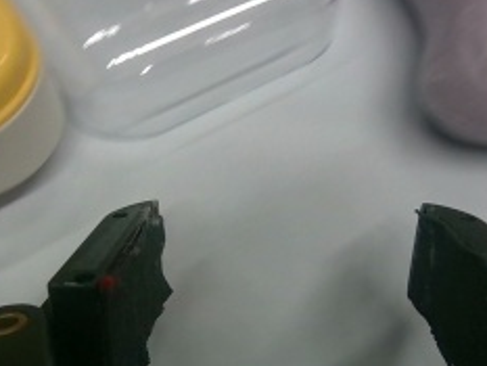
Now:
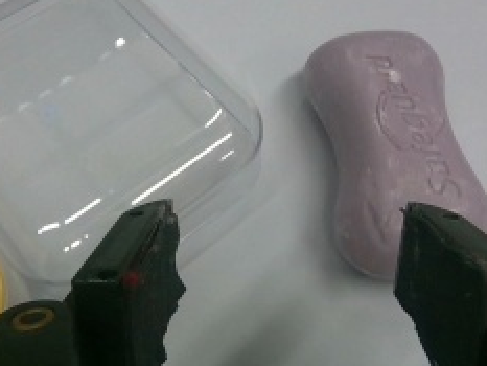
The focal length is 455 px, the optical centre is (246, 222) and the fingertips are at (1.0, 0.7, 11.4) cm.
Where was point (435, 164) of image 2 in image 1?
out of view
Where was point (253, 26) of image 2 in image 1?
out of view
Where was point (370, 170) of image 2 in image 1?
[472, 5]
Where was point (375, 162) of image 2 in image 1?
out of view
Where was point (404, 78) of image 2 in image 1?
out of view
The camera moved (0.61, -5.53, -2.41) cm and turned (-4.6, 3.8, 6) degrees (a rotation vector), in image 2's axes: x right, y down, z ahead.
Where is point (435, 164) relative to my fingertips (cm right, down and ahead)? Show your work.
In image 1: out of view, so can't triangulate
Estimated depth: about 13.8 cm
Right of the camera = (x - centre x) * depth / focal length = (435 - 246) * 13.8 / 455 = 5.7 cm
Down from the camera = (y - centre y) * depth / focal length = (164 - 222) * 13.8 / 455 = -1.8 cm
From the fingertips = (right, down, depth) - fingertips = (5.7, -1.8, 13.8) - (1.0, 0.7, 11.4) = (4.7, -2.5, 2.4) cm
Between the fingers? no
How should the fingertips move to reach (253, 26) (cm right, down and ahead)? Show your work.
In image 1: out of view, so can't triangulate
Estimated depth: about 20.0 cm
Right of the camera = (x - centre x) * depth / focal length = (253 - 246) * 20.0 / 455 = 0.3 cm
Down from the camera = (y - centre y) * depth / focal length = (26 - 222) * 20.0 / 455 = -8.6 cm
From the fingertips = (right, down, depth) - fingertips = (0.3, -8.6, 20.0) - (1.0, 0.7, 11.4) = (-0.7, -9.3, 8.6) cm
Between the fingers? no
